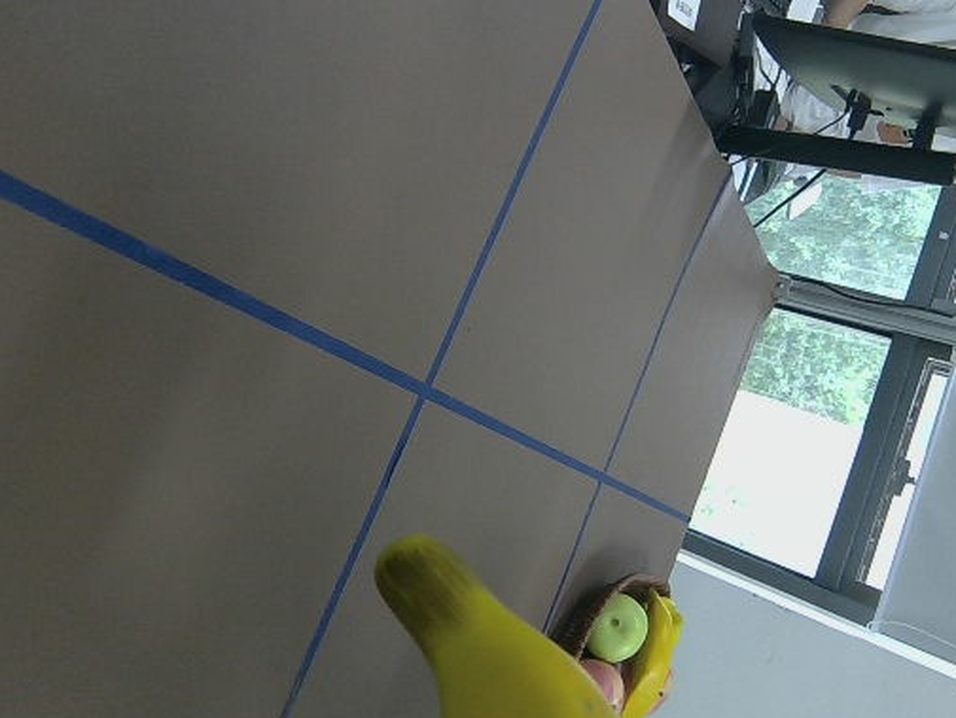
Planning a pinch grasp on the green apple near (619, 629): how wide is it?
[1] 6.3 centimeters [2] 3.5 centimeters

1

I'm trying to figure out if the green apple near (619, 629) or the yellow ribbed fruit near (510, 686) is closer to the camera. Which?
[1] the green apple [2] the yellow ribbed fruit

2

